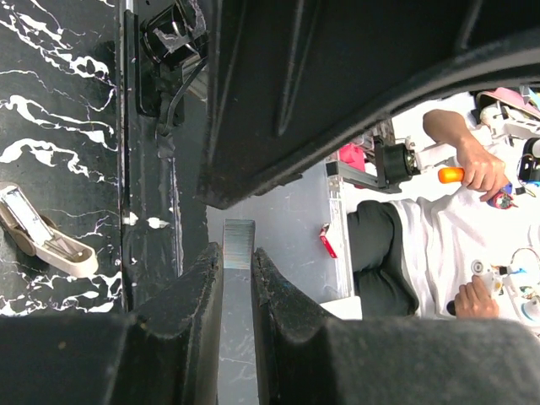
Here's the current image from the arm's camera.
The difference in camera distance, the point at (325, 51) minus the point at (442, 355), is 64 millimetres.
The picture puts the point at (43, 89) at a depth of 335 millimetres.
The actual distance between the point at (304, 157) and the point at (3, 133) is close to 313 millimetres.
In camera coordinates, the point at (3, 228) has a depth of 289 millimetres.
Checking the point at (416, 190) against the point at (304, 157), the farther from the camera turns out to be the point at (416, 190).
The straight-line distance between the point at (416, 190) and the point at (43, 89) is 1156 millimetres.
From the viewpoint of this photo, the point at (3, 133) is 300 millimetres away.
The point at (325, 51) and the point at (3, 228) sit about 313 millimetres from each other.
